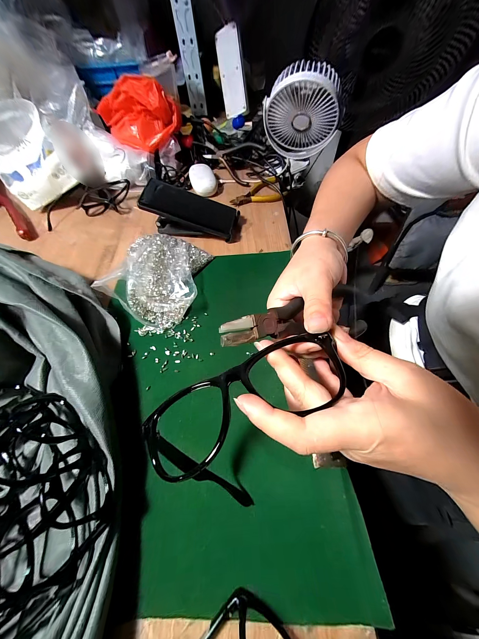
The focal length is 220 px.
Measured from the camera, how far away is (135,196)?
514 millimetres

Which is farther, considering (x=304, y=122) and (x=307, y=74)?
(x=304, y=122)

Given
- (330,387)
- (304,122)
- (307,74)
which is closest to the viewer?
(330,387)

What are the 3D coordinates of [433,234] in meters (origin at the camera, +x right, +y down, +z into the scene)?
(0.779, -0.341, 0.880)

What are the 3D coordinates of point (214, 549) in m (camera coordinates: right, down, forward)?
(-0.023, 0.217, 0.207)

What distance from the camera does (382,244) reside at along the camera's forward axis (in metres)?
1.233

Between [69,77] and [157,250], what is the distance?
1.808 ft

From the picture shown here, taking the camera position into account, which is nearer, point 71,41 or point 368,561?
point 368,561

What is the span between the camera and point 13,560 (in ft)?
0.688

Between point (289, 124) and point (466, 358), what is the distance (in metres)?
0.548

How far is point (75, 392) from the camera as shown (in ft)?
0.763

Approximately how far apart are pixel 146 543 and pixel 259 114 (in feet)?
3.001

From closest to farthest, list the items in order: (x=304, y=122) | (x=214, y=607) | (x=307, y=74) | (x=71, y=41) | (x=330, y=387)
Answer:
1. (x=330, y=387)
2. (x=214, y=607)
3. (x=307, y=74)
4. (x=304, y=122)
5. (x=71, y=41)

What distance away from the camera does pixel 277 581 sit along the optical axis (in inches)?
7.58

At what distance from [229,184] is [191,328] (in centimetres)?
38.0

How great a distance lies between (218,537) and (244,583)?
1.49 inches

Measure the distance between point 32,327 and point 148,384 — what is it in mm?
156

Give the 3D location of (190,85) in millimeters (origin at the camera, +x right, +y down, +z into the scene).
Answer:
(-143, -677, 633)

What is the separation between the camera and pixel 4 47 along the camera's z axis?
1.492ft

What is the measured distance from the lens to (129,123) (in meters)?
0.484

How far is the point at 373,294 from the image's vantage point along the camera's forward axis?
1258 millimetres

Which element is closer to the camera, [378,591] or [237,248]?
[378,591]

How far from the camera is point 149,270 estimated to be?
35.3 cm
